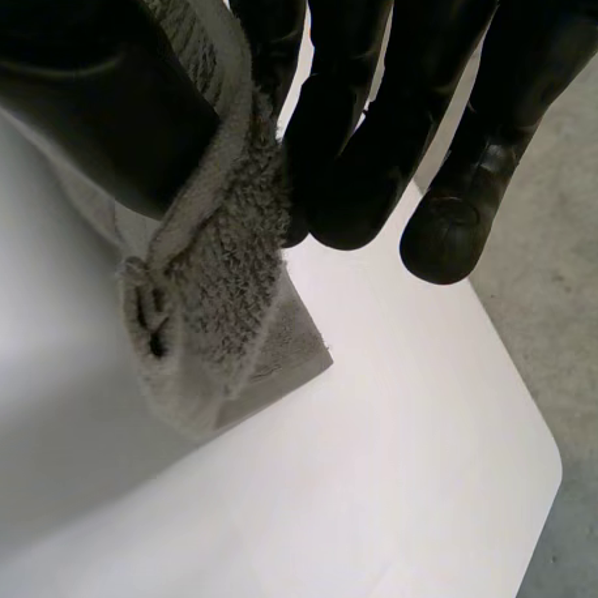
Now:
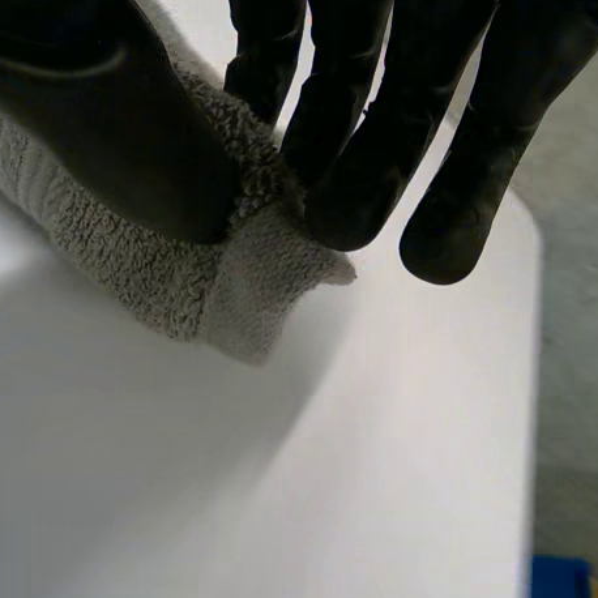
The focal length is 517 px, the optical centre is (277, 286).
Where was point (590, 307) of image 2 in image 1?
[597, 545]
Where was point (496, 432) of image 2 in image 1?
out of view
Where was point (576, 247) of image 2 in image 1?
[594, 492]
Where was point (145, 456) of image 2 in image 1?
out of view
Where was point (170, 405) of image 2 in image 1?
out of view
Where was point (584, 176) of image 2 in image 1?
out of view
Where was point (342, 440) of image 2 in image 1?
out of view
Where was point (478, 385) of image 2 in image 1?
out of view
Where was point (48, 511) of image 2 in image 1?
out of view
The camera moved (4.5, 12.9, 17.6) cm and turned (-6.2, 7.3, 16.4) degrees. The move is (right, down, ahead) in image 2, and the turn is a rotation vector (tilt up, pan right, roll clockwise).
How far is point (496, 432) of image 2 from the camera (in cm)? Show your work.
Match in image 1: out of view, so can't triangulate
Estimated depth ≈ 29.5 cm
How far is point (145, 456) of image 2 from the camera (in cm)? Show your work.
Match in image 1: out of view, so can't triangulate
Estimated depth ≈ 15.9 cm
